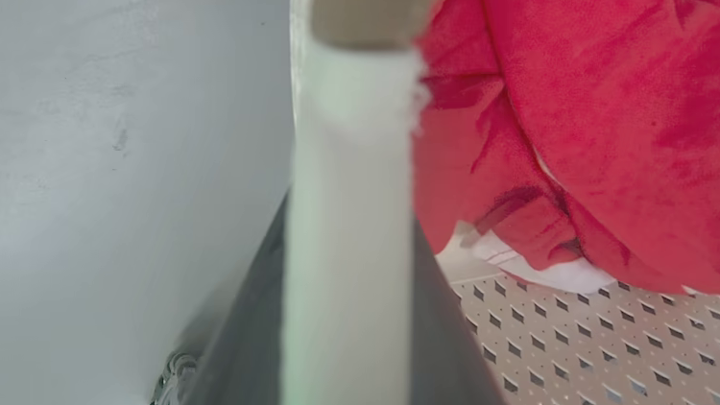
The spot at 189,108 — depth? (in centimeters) 21.5 centimeters.
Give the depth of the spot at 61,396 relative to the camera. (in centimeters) 27.4 centimeters.
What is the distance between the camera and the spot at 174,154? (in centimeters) 22.3 centimeters.
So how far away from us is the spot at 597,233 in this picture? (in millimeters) 214 millimeters.
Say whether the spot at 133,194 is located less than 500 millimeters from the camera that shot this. Yes.
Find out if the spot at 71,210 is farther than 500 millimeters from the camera No.
